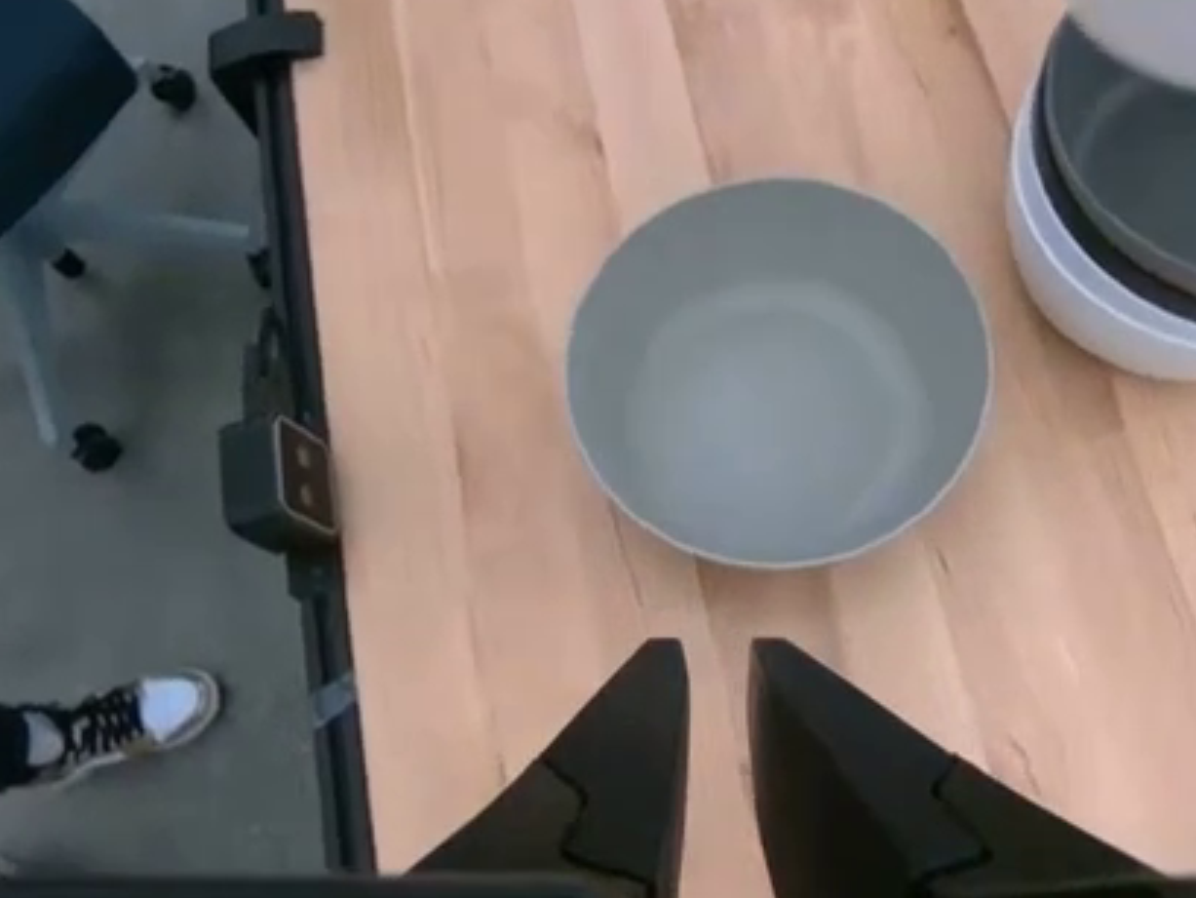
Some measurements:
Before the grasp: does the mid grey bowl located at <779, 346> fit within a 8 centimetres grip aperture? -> No.
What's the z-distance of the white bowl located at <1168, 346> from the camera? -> 32.9 centimetres.
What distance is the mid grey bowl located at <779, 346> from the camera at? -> 41.2 centimetres.
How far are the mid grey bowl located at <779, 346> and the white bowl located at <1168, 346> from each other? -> 15.0 centimetres.
